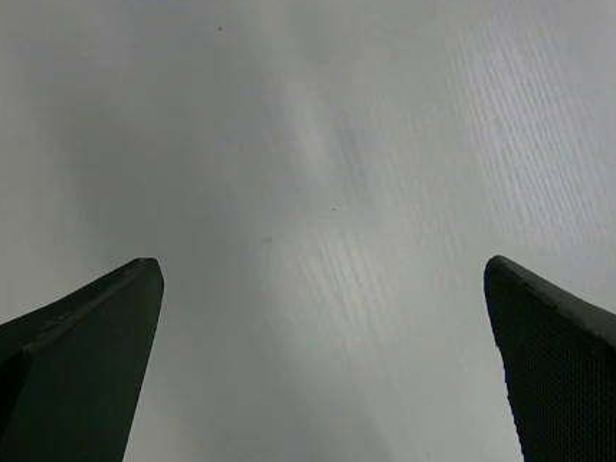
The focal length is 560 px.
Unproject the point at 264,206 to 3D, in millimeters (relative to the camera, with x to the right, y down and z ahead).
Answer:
(-22, -13, 285)

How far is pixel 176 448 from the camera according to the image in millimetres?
307

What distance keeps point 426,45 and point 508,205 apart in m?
0.094

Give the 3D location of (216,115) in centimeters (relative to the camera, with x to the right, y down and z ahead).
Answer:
(-4.5, -5.7, 27.4)

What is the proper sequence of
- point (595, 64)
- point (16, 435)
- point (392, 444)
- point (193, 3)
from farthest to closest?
point (392, 444), point (595, 64), point (193, 3), point (16, 435)

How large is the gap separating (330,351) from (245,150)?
11.5 centimetres

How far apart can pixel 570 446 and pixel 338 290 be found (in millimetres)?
200

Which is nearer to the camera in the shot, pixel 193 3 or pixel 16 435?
pixel 16 435

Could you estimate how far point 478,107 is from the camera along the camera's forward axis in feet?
0.930

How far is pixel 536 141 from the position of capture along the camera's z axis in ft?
0.950

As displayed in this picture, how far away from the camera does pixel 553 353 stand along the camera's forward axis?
0.344ft

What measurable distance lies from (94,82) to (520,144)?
0.708 ft

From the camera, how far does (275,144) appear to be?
279 mm

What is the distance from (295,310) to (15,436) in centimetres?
21.7

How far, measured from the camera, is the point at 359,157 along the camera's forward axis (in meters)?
0.284

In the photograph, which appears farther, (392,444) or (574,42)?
(392,444)

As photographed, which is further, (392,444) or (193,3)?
(392,444)

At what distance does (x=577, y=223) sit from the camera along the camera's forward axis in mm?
301

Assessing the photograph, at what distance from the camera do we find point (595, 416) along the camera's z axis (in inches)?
3.50

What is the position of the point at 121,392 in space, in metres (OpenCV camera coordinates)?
(-0.040, 0.035, 0.124)

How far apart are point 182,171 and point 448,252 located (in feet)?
0.471

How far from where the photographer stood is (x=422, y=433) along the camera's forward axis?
318mm

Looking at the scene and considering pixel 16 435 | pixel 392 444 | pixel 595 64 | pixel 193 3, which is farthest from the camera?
pixel 392 444
